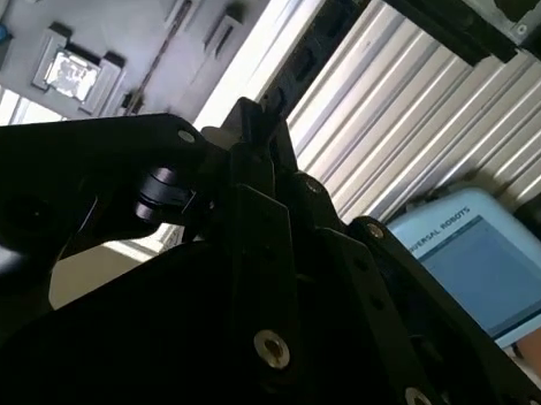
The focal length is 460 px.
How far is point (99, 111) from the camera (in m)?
0.39
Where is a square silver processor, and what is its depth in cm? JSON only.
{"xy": [71, 76], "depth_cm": 37.0}
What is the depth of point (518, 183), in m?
0.44
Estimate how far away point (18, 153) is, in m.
0.08
